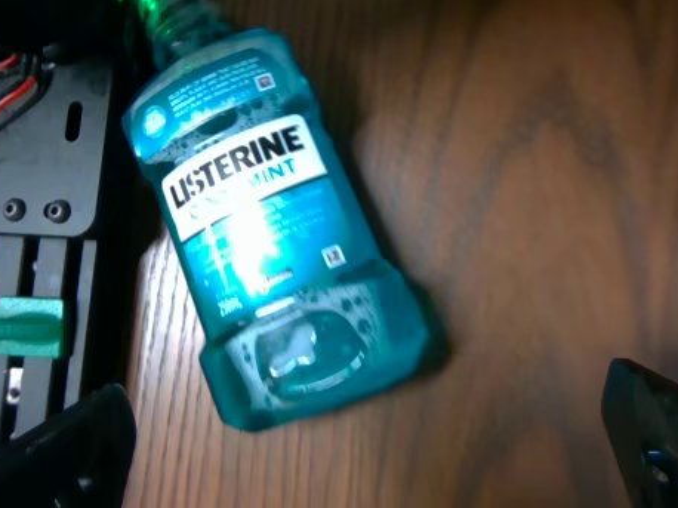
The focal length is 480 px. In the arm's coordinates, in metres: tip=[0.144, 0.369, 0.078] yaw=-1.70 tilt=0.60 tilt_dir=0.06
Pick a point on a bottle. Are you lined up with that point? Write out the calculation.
Bottle: at (319, 332)
Spot straight below the gripper: (376, 378)
Gap right in the image ≈ -0.018 m
Gap up in the image ≈ 0.014 m
Image right, in the arm's axes = (cos(yaw), sin(yaw)) = (cos(-1.70), sin(-1.70)) = (-0.129, -0.992)
Image up, in the arm's axes = (-sin(yaw), cos(yaw)) = (0.992, -0.129)
Move = gap right · image right + gap up · image up = -0.018 · (-0.129, -0.992) + 0.014 · (0.992, -0.129) = (0.016, 0.016) m
Goal = tip + move = (0.144, 0.369) + (0.016, 0.016) = (0.160, 0.385) m
Distance to move = √(0.016² + 0.016²) = 0.023 m
Lined up (within 0.02 m)? 0.023 ≥ 0.02, so no
